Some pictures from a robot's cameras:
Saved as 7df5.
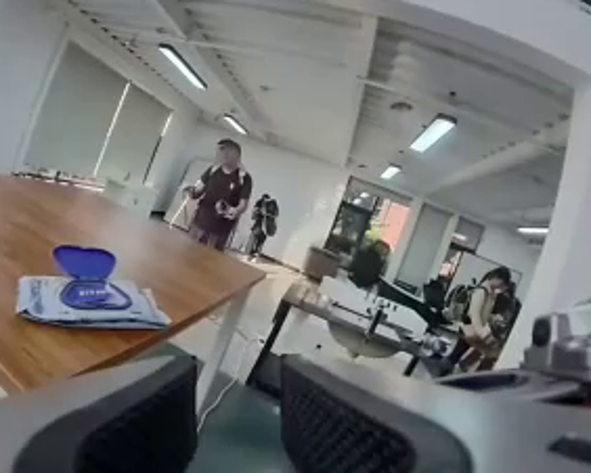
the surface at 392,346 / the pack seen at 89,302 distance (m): 1.67
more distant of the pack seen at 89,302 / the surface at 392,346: surface at 392,346
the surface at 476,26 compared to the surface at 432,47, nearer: surface at 476,26
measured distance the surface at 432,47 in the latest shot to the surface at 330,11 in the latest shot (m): 0.88
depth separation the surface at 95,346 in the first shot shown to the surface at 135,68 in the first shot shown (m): 3.98
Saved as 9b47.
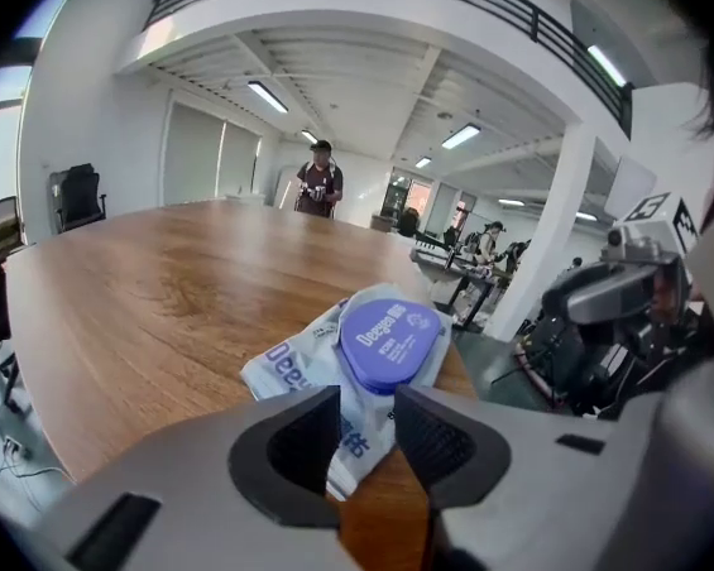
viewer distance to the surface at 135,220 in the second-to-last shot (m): 1.11
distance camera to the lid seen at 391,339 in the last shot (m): 0.15
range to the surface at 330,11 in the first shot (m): 2.17
